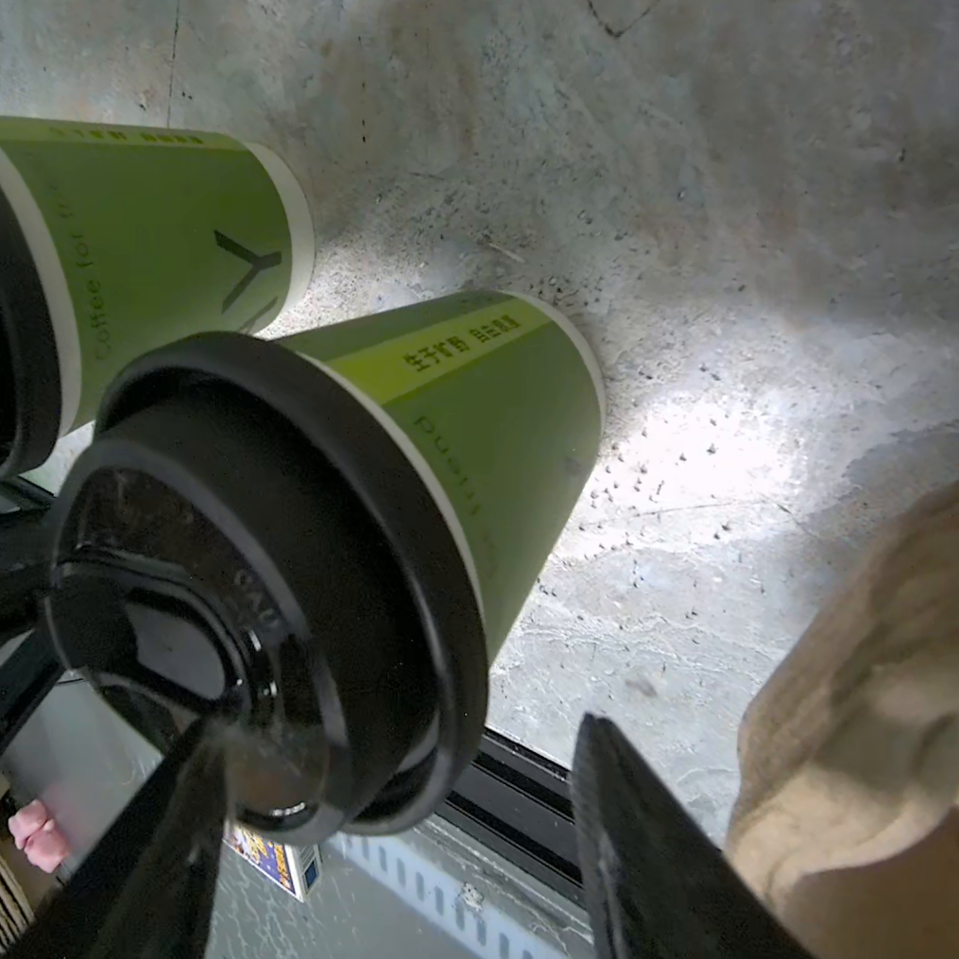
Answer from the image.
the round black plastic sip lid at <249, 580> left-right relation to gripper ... left
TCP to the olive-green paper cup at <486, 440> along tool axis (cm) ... 4
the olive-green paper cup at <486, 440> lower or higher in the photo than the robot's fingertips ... higher
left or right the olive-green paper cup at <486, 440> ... right
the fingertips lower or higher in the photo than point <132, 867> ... higher
